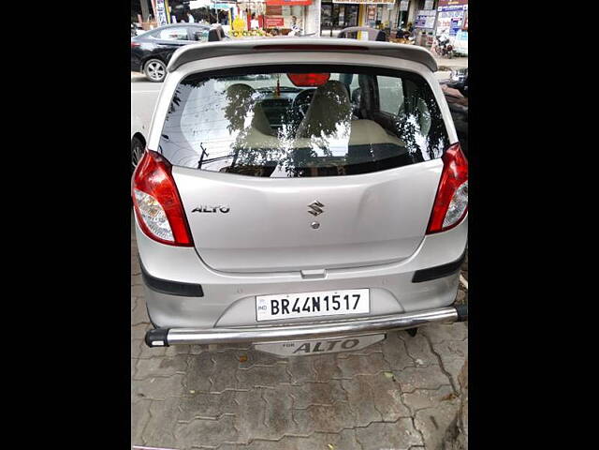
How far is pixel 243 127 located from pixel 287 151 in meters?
0.24

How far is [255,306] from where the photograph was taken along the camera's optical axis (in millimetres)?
1724

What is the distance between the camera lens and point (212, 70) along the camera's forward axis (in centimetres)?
168

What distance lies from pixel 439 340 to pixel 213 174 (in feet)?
6.12

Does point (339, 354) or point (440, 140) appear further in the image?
point (339, 354)

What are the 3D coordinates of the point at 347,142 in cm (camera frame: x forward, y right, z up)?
(180, 23, 39)

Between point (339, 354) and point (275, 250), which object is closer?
point (275, 250)

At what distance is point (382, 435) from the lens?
1904 mm

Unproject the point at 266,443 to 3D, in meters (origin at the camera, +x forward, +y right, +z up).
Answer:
(1.87, -0.16, -1.08)

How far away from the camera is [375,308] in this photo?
1.80 m

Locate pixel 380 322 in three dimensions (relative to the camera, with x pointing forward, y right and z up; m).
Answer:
(1.75, 0.37, -0.45)

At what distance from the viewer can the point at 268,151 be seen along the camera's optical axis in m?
1.72

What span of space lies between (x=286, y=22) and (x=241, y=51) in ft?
55.1

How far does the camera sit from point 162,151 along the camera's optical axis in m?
1.70

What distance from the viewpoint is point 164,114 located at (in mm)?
1731

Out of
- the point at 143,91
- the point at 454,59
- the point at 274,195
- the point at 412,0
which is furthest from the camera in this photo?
the point at 412,0

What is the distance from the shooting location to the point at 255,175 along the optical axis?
5.41 ft

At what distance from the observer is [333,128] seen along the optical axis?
185 cm

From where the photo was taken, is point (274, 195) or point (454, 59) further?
point (454, 59)

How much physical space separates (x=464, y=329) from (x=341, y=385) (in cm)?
104

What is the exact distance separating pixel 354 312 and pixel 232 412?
2.90 feet

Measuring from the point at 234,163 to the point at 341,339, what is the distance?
952 millimetres

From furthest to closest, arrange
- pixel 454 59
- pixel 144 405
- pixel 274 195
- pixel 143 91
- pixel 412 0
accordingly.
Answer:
1. pixel 412 0
2. pixel 143 91
3. pixel 454 59
4. pixel 144 405
5. pixel 274 195
